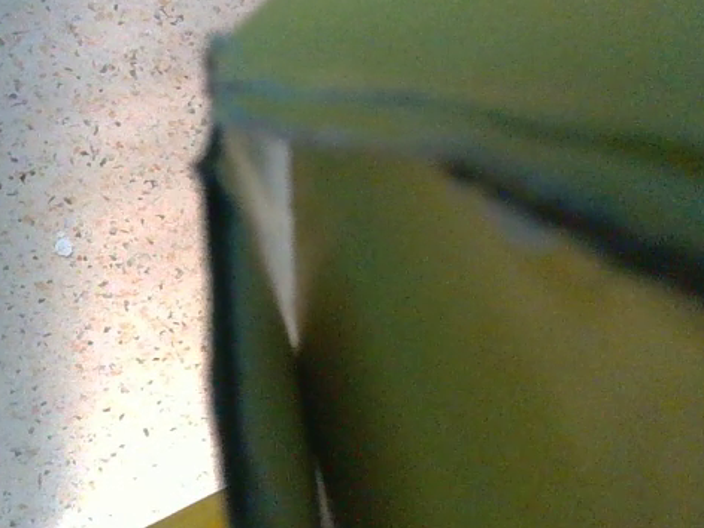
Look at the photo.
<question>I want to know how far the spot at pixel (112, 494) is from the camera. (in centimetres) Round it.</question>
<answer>27 cm.</answer>
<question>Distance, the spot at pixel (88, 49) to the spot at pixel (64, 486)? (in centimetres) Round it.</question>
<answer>19 cm.</answer>
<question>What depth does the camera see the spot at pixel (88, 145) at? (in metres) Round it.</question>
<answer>0.24 m.</answer>
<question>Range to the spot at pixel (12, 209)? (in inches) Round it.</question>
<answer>9 in.</answer>
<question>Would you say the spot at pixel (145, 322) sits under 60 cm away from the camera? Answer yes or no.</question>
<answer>Yes.</answer>
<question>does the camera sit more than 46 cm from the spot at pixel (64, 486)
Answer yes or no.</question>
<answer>No.</answer>
